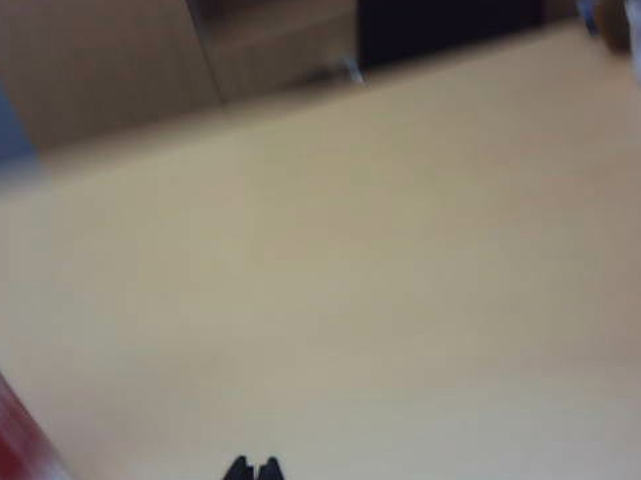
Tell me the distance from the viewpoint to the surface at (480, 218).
About 19.2 inches.
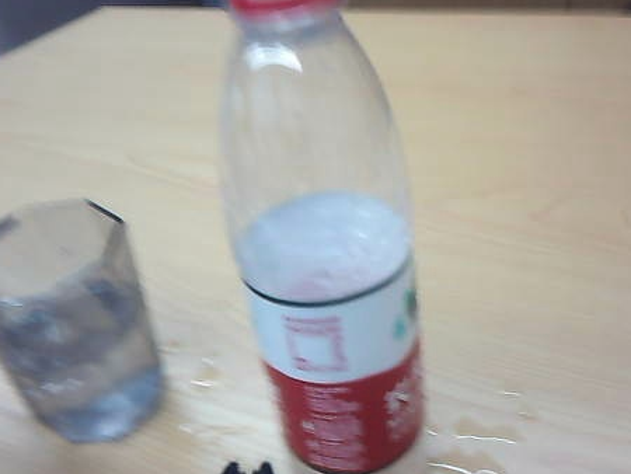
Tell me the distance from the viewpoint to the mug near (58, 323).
About 11.0 inches.
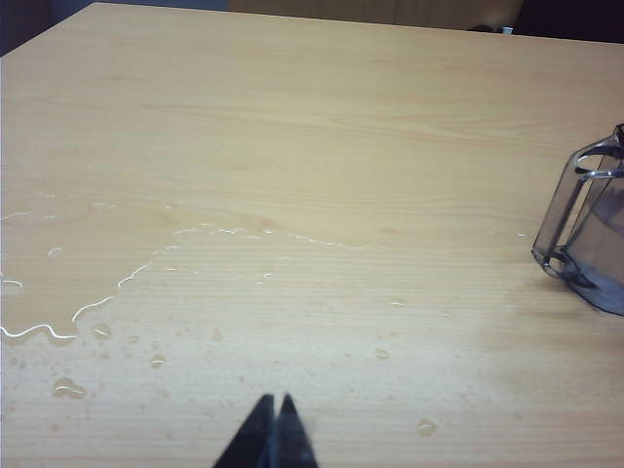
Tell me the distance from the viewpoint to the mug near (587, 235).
About 11.0 inches.
